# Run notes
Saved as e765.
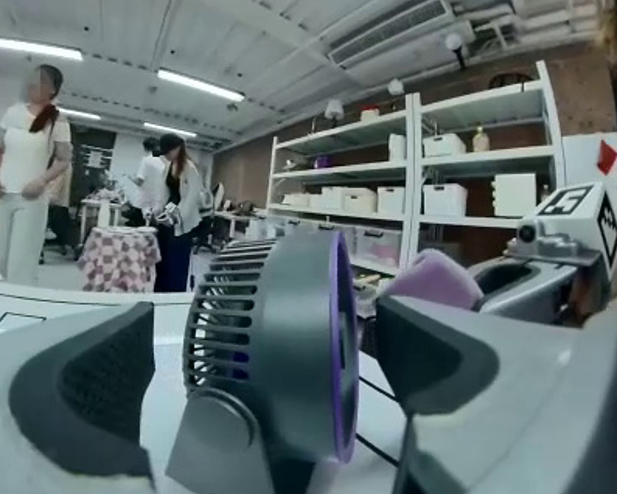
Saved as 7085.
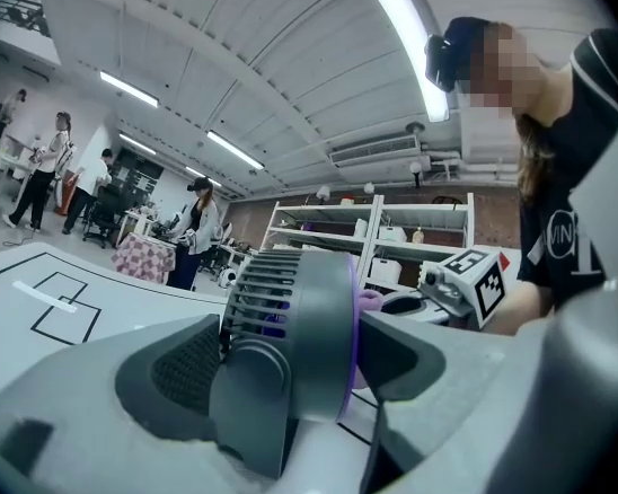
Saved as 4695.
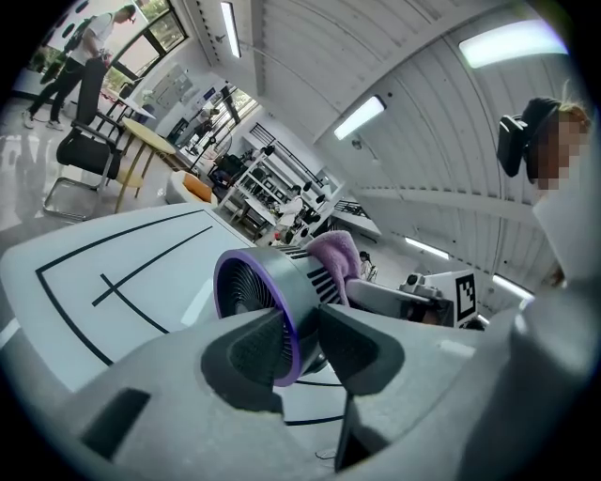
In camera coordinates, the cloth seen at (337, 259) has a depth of 0.15 metres.
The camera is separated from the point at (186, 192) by 1.64 metres.
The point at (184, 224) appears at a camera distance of 0.33 metres.
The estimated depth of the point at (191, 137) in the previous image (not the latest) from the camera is 2.91 metres.
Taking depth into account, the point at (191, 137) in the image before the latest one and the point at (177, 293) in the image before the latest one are 4.39 metres apart.
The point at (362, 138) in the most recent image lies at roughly 2.23 metres from the camera.
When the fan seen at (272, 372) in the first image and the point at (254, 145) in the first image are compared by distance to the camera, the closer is the fan seen at (272, 372) in the first image.
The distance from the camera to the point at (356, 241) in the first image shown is 2.14 metres.
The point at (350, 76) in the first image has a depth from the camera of 2.31 metres.
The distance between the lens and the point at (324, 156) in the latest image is 3.60 metres.
